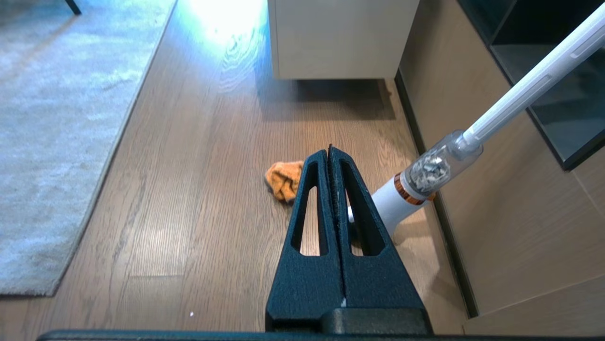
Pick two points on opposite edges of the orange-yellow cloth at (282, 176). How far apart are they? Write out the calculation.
True size ≈ 9.6 cm
Edge pixels: (277, 198), (286, 162)
Size in pixels = √((286 − 277)² + (198 − 162)²) = 37 px
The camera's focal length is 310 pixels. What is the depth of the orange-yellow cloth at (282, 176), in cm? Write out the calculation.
Distance from the camera = focal length × true size ÷ size in pixels = 310 × 9.6 ÷ 37 = 80.4 cm
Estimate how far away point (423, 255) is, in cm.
73.0
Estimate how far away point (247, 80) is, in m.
1.09
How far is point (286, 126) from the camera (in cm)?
97.2
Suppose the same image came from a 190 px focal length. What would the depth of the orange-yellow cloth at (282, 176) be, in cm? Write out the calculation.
Distance from the camera = focal length × true size ÷ size in pixels = 190 × 9.6 ÷ 37 = 49.3 cm
